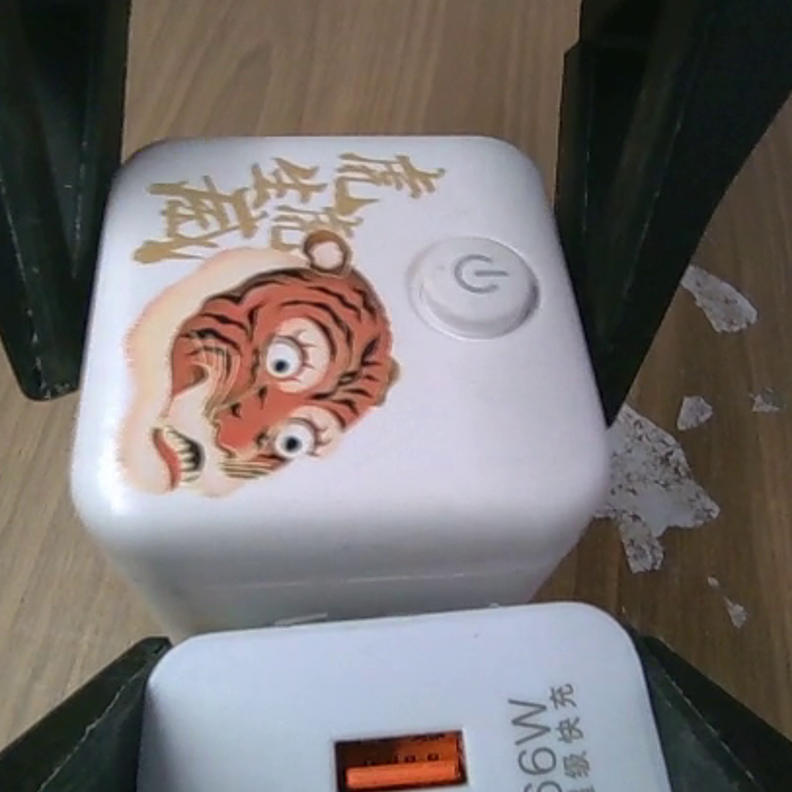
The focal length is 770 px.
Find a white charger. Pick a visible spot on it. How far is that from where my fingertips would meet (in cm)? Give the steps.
Where the fingertips would meet: at (399, 683), depth ≈ 9.6 cm
White charger: at (473, 748), depth ≈ 7.1 cm
Ahead = object depth − fingertip depth = 7.1 − 9.6 = -2.5 cm
Right of the fingertips ≈ 0.7 cm
Down from the fingertips ≈ -0.2 cm
Distance = √(ahead² + right² + down²) = √((-2.5)² + 0.7² + (-0.2)²) = 2.6 cm
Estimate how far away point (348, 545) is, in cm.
7.5
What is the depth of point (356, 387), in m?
0.079
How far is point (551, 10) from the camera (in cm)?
24.8
